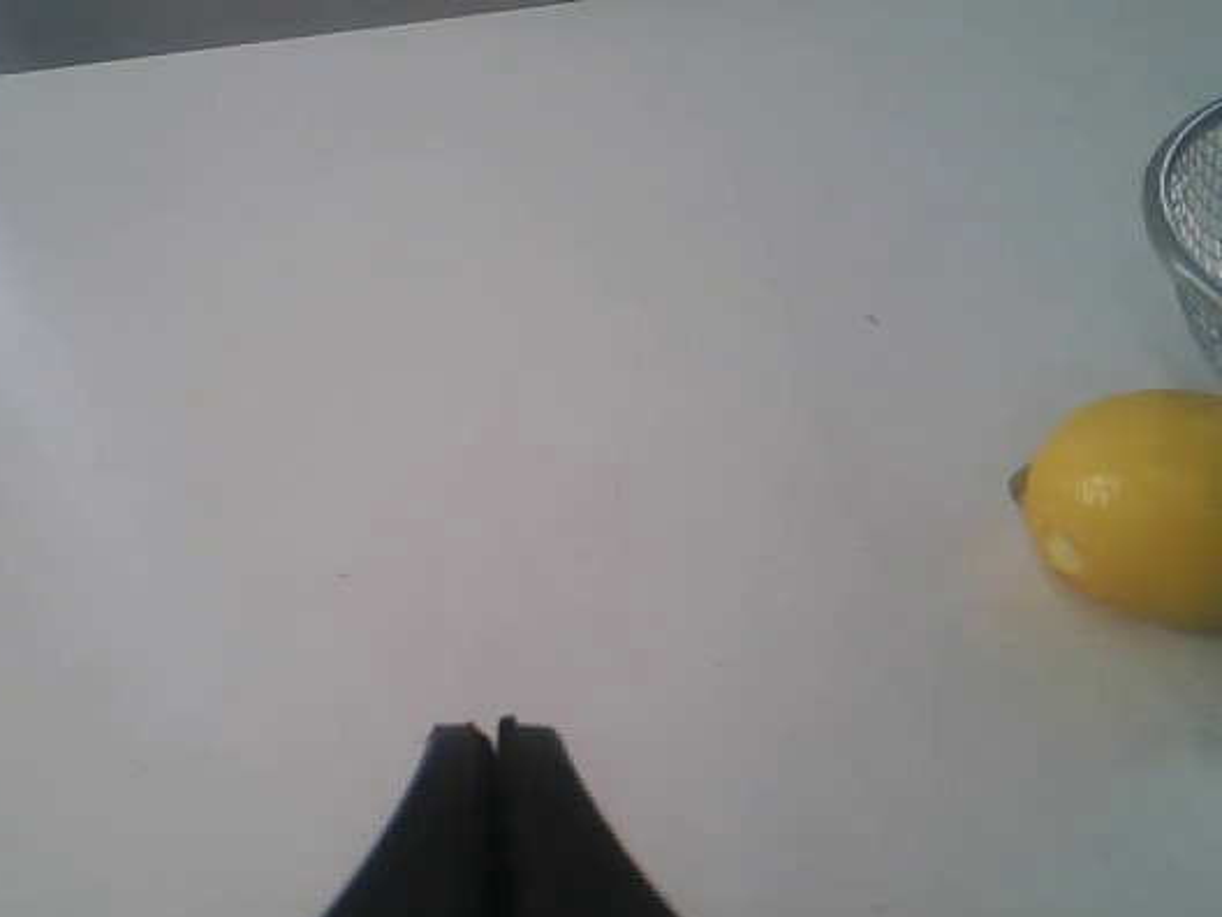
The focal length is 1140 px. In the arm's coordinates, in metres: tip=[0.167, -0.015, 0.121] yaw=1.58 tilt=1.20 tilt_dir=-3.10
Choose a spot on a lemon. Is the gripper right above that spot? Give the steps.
Lemon: pixel (1116, 496)
Going straight down, the gripper lands: below the image
Gap right in the image ≈ 0.138 m
Gap up in the image ≈ 0.130 m
Image right, in the arm's axes = (cos(yaw), sin(yaw)) = (cos(1.58), sin(1.58)) = (-0.009, 1.000)
Image up, in the arm's axes = (-sin(yaw), cos(yaw)) = (-1.000, -0.009)
Move = gap right * image right + gap up * image up = 0.138 * (-0.009, 1.000) + 0.130 * (-1.000, -0.009) = (-0.131, 0.137) m
New position = tip + move = (0.167, -0.015) + (-0.131, 0.137) = (0.036, 0.122) m
Distance to move = sqrt((-0.131)^2 + 0.137^2) = 0.190 m
Lined up (within 0.02 m)? 0.190 >= 0.02, so no
